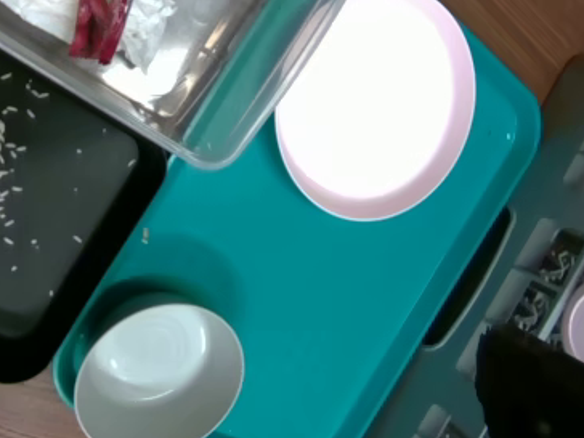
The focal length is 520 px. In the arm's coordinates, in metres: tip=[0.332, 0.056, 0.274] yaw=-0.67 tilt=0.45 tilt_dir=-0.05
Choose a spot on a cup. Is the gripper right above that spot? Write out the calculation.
Cup: at (159, 381)
Going straight down, the gripper lands at: (78, 128)
Gap right in the picture ≈ 0.053 m
Gap up in the picture ≈ -0.203 m
Picture right, in the arm's axes = (cos(yaw), sin(yaw)) = (cos(-0.67), sin(-0.67)) = (0.784, -0.621)
Picture up, in the arm's axes = (-sin(yaw), cos(yaw)) = (0.621, 0.784)
Move = gap right * picture right + gap up * picture up = 0.053 * (0.784, -0.621) + (-0.203) * (0.621, 0.784) = (-0.085, -0.192) m
New position = tip + move = (0.332, 0.056) + (-0.085, -0.192) = (0.247, -0.136) m
Length of the move = sqrt((-0.085)^2 + (-0.192)^2) = 0.210 m
Lined up (within 0.02 m)? 0.210 >= 0.02, so no
